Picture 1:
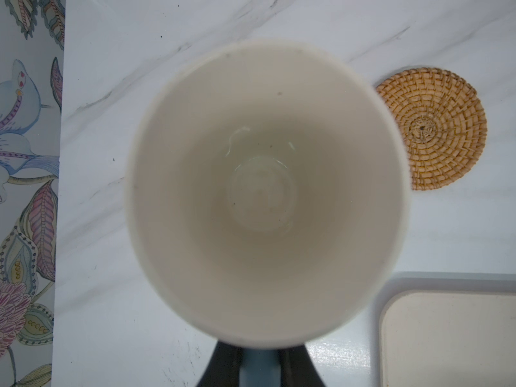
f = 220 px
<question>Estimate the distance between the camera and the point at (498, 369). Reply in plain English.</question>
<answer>Roughly 19.0 cm.</answer>
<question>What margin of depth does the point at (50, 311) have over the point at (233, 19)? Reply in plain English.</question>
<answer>Close to 8.0 cm.</answer>
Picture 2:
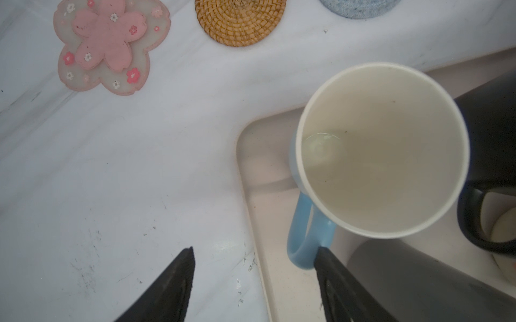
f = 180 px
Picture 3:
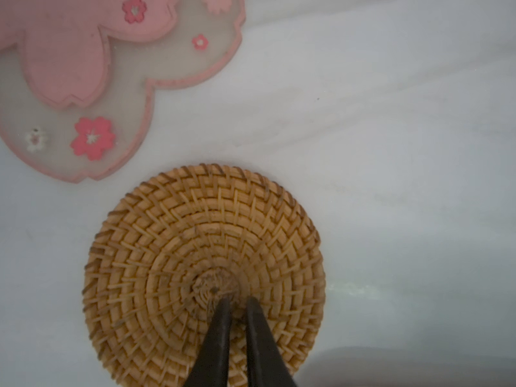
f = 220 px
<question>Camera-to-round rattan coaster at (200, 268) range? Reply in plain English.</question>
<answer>Estimated at 9.3 cm.</answer>
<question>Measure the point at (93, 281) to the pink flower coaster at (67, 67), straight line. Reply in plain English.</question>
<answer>roughly 8.5 cm</answer>
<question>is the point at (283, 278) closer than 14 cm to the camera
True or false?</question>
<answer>True</answer>
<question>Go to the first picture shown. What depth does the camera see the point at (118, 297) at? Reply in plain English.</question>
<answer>Looks like 25.3 cm.</answer>
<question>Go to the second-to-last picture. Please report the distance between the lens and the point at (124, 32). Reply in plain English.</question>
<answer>22.4 cm from the camera.</answer>
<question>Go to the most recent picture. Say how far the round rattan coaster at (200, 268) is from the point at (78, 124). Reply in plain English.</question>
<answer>~7.9 cm</answer>
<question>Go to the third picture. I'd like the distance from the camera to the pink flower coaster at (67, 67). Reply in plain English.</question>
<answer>The pink flower coaster at (67, 67) sits about 8.5 cm away.</answer>
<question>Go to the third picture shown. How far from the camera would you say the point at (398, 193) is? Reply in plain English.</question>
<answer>About 11.6 cm from the camera.</answer>
